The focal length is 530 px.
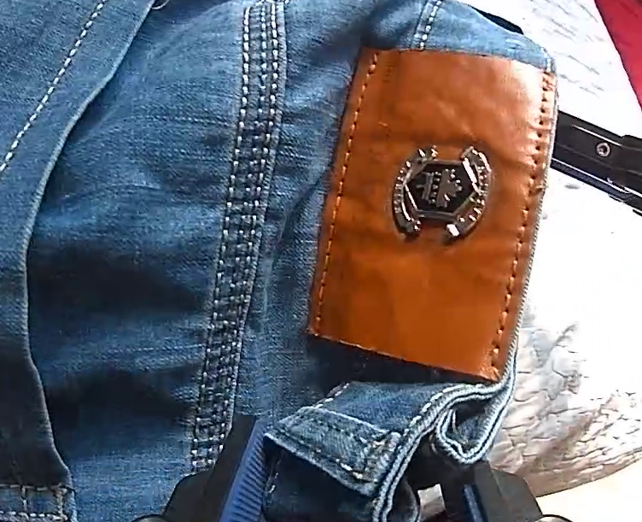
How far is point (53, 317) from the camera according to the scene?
4.36 inches

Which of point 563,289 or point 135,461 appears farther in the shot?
point 563,289

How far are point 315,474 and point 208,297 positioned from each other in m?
0.05

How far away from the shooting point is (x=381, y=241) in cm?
13.2

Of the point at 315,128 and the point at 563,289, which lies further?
the point at 563,289

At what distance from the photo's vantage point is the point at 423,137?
131 millimetres

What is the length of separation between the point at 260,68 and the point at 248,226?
41 millimetres

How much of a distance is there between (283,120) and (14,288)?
7.6 cm

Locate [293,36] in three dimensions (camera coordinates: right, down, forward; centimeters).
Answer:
(-0.8, -6.1, 13.4)

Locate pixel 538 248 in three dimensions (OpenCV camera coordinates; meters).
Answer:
(0.122, -0.008, 0.278)

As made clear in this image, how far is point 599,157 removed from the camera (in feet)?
0.50

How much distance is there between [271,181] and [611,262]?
0.29m

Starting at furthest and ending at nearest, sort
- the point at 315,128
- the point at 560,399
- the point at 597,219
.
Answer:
the point at 597,219, the point at 560,399, the point at 315,128

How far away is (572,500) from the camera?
332mm

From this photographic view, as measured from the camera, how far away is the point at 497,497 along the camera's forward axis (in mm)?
84

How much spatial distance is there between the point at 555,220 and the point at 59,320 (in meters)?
0.28

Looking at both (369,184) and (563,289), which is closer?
(369,184)

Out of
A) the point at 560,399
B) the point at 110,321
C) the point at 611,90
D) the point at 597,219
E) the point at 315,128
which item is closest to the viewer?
the point at 110,321

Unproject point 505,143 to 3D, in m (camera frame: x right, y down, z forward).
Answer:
(0.045, -0.029, 0.122)

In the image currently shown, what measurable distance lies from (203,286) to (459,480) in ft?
0.24

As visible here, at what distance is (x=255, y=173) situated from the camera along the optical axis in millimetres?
129

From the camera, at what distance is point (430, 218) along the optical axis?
12.7 cm

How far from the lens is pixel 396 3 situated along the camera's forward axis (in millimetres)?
140
